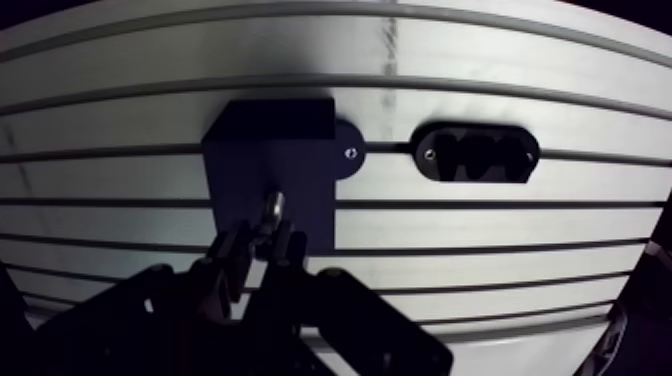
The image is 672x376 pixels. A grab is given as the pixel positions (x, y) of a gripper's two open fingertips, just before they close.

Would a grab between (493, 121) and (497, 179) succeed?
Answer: Yes

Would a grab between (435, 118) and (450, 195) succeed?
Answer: Yes

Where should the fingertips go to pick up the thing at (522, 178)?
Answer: [[487, 111], [494, 185]]

